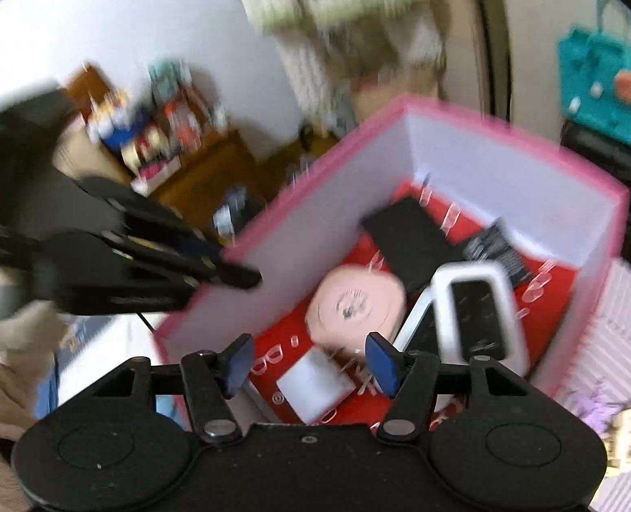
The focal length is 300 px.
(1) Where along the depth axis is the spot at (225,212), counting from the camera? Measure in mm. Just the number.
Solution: 1029
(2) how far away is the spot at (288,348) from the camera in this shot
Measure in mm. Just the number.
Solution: 253
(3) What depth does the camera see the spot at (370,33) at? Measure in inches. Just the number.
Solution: 39.0
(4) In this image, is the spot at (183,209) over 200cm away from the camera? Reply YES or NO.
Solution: NO.
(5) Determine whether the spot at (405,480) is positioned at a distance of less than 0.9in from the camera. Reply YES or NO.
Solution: NO.
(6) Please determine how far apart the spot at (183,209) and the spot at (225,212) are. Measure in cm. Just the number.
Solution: 18.4
